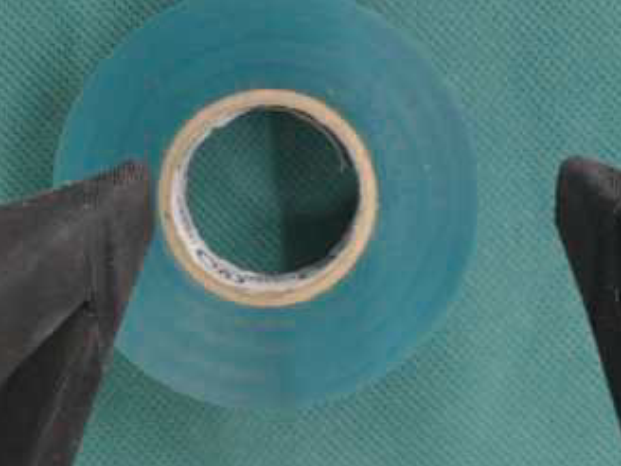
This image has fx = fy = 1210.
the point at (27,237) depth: 13 cm
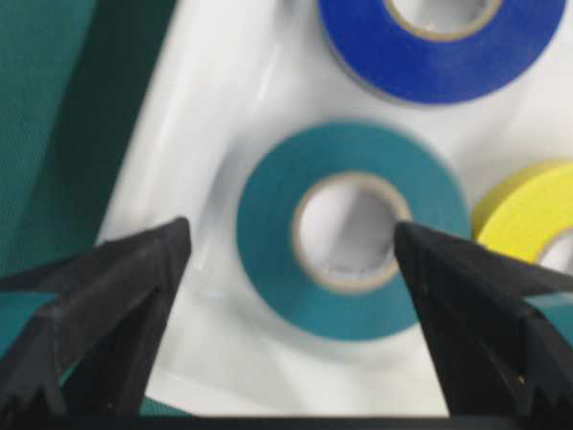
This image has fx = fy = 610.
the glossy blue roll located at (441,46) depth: 18 cm
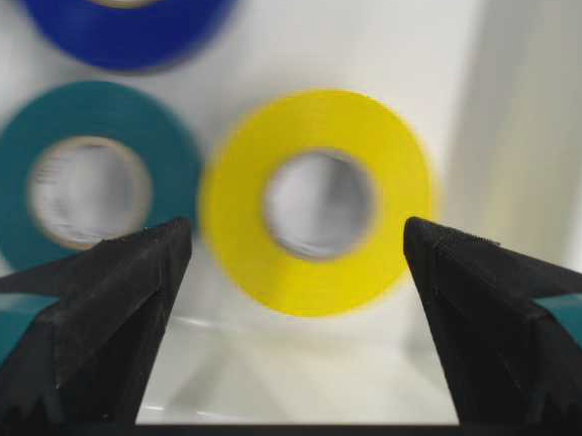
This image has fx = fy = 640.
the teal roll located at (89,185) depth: 22 cm
